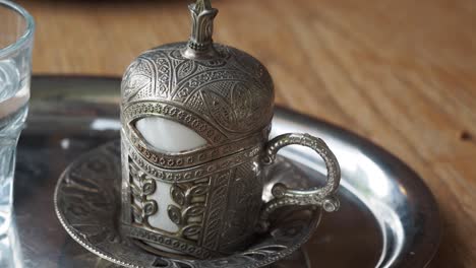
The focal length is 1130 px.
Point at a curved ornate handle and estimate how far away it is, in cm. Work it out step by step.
Pixel: (302, 195)
Edges: (266, 228), (314, 137)
Apparent size = sqrt((314 - 266)^2 + (228 - 137)^2) = 103 px
True size ≈ 4.3 cm
Depth = focal length * true size / apparent size = 1130 * 4.3 / 103 = 47.2 cm
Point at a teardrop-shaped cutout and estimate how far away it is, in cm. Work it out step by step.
Pixel: (169, 135)
Edges: (135, 125), (203, 145)
Apparent size = sqrt((203 - 135)^2 + (145 - 125)^2) = 71 px
True size ≈ 2.8 cm
Depth = focal length * true size / apparent size = 1130 * 2.8 / 71 = 44.6 cm
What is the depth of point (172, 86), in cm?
43.8
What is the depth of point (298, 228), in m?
0.480
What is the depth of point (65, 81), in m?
0.590
